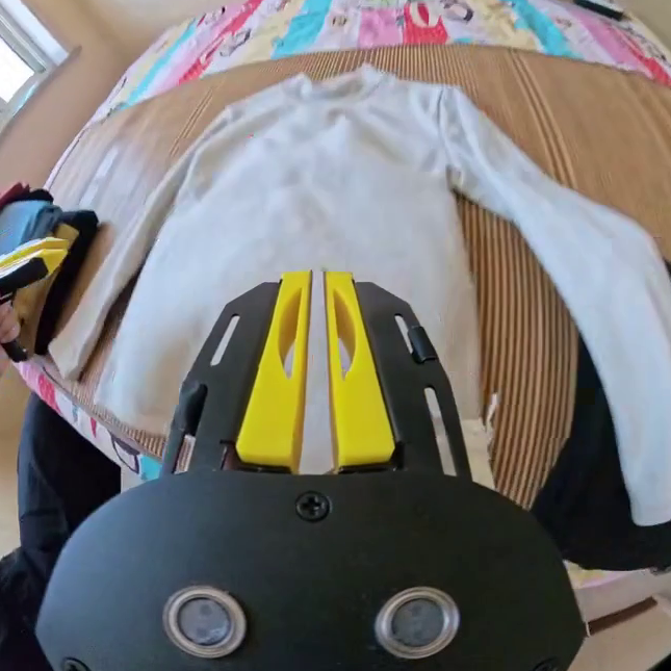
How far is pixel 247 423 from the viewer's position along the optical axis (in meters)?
0.068

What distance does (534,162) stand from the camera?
304 millimetres

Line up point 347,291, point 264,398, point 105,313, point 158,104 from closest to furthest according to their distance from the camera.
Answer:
point 264,398
point 347,291
point 105,313
point 158,104

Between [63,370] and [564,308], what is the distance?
735 mm

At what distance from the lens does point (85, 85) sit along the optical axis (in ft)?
2.674

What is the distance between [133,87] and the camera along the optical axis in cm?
67.6

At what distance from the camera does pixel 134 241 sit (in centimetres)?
37.9

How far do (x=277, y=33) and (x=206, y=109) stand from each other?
14.99 inches

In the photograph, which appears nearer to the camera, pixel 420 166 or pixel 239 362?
pixel 239 362

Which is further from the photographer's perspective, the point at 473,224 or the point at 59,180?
the point at 59,180

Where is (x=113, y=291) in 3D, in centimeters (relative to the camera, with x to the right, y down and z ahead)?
(-34.8, -5.5, 37.4)

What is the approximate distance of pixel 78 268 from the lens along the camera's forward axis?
1.492 ft

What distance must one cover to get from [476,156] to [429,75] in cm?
26.4

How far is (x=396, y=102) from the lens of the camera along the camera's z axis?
346 millimetres

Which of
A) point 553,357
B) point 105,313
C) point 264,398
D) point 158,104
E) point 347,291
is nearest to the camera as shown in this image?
point 264,398

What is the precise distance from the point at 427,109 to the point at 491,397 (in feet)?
1.261

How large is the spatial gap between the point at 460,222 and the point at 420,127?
0.156 meters

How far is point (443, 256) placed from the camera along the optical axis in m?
0.287

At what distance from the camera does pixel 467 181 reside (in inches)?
11.83

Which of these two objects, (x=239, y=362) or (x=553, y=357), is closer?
(x=239, y=362)

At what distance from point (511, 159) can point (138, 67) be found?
1.538 m

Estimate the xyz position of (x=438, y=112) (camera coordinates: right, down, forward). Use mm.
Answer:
(153, -301, 316)

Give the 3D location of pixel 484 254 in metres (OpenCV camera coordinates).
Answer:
(0.170, -0.085, 0.299)
